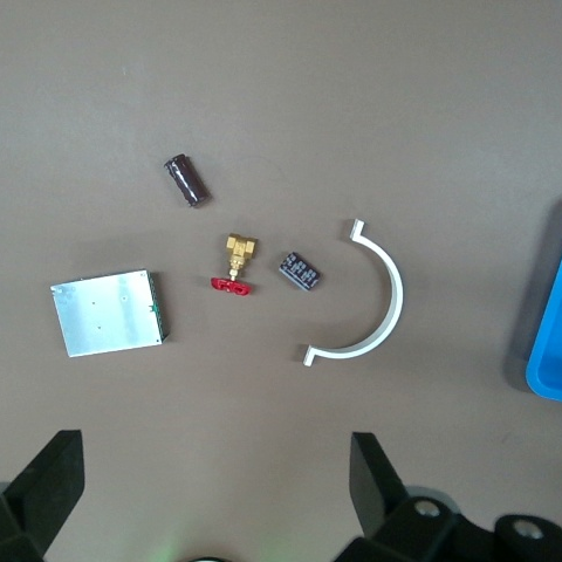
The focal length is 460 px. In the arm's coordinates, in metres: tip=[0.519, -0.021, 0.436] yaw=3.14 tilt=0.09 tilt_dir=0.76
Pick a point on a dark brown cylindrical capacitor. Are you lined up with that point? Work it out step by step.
Dark brown cylindrical capacitor: pixel (179, 166)
Spot straight below the gripper: (259, 282)
Offset right in the picture ≈ -0.093 m
Offset up in the picture ≈ 0.148 m
Picture right, in the arm's axes = (cos(yaw), sin(yaw)) = (cos(3.14), sin(3.14)) = (-1.000, 0.002)
Picture up, in the arm's axes = (-sin(yaw), cos(yaw)) = (-0.002, -1.000)
Move = offset right * picture right + offset up * picture up = -0.093 * (-1.000, 0.002) + 0.148 * (-0.002, -1.000) = (0.093, -0.148) m
Target = tip + move = (0.519, -0.021) + (0.093, -0.148) = (0.612, -0.169) m
Distance to move = sqrt(0.093^2 + (-0.148)^2) = 0.175 m
Lined up (within 0.02 m)? 0.175 >= 0.02, so no
